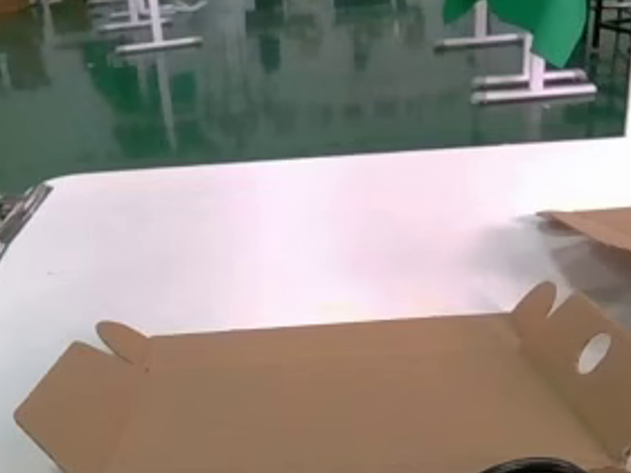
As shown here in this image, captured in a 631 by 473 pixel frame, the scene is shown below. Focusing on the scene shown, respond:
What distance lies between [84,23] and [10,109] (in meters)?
1.546

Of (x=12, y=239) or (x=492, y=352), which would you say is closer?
(x=492, y=352)

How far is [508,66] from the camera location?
147.66 inches

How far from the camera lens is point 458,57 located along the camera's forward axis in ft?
13.286

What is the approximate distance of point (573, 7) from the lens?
91.08 inches

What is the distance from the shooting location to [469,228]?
690 millimetres

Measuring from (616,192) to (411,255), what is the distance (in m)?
0.196

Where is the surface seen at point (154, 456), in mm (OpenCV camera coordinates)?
(-77, 105, 411)

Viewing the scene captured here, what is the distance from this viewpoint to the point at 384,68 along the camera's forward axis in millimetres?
3932

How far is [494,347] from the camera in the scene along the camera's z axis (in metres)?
0.507

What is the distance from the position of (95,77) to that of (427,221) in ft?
12.041

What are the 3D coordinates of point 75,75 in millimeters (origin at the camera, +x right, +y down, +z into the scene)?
(-1139, -757, 4244)

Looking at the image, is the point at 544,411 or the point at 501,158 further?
the point at 501,158

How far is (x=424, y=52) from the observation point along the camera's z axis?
417.1 cm

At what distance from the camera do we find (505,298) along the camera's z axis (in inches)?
23.12

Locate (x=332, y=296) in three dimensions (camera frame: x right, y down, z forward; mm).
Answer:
(11, 42, 606)

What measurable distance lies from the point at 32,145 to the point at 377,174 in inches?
109.39

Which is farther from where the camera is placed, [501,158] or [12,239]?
[501,158]

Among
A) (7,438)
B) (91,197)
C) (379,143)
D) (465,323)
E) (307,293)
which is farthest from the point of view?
(379,143)

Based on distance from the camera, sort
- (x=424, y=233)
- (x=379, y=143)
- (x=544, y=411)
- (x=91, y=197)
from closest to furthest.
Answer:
(x=544, y=411) → (x=424, y=233) → (x=91, y=197) → (x=379, y=143)

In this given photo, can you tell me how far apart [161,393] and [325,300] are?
0.522 ft

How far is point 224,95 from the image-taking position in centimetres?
372.7

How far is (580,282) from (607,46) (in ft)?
11.538
